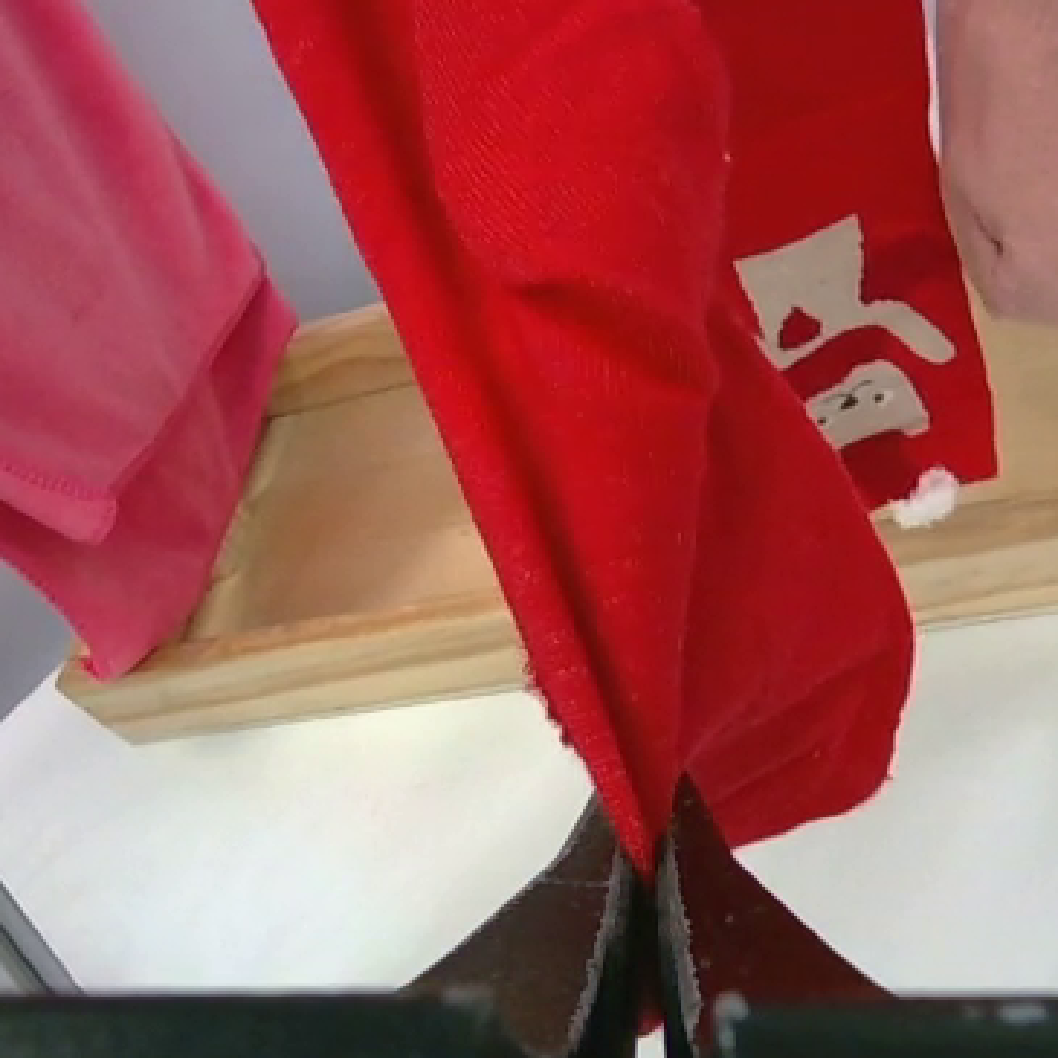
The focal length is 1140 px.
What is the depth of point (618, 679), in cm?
11.3
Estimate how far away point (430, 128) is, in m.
0.104
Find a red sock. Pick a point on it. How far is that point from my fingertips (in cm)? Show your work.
Where the fingertips would meet: at (646, 799), depth ≈ 14.9 cm
Red sock: at (508, 100), depth ≈ 10.4 cm
Ahead = object depth - fingertip depth = 10.4 - 14.9 = -4.5 cm
Right of the fingertips ≈ -1.2 cm
Down from the fingertips ≈ -7.1 cm
Distance = sqrt(ahead^2 + right^2 + down^2) = sqrt((-4.5)^2 + (-1.2)^2 + (-7.1)^2) = 8.5 cm
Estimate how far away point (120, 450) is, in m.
0.509
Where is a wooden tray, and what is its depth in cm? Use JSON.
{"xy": [314, 586], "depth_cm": 57.1}
